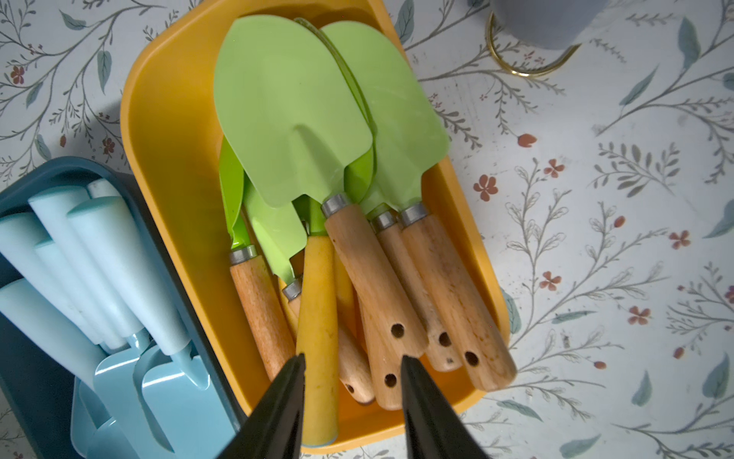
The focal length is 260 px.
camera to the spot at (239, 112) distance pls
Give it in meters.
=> 0.150
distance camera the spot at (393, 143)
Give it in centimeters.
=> 14.0
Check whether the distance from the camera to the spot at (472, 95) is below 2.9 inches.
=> No.
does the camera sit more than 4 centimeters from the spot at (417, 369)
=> Yes.
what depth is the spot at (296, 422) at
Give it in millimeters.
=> 84
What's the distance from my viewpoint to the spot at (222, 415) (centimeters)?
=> 17.1
